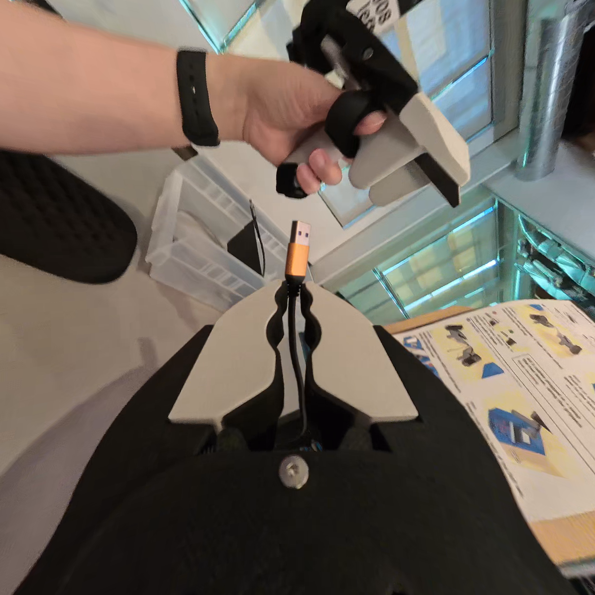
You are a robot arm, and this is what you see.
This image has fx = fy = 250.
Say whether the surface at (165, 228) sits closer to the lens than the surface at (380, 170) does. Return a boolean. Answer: false
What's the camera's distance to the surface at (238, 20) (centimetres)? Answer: 192.1 cm
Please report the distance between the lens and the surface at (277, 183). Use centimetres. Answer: 23.3 cm
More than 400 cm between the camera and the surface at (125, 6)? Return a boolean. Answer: false
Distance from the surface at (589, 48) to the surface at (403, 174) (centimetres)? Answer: 378.4 cm
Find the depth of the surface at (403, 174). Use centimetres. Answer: 21.1 cm
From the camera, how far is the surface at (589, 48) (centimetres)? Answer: 218.6 cm
